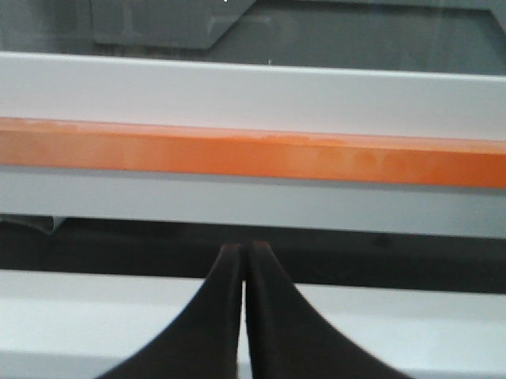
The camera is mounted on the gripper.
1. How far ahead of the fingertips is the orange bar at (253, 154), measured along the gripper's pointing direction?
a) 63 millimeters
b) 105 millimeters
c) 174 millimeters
b)
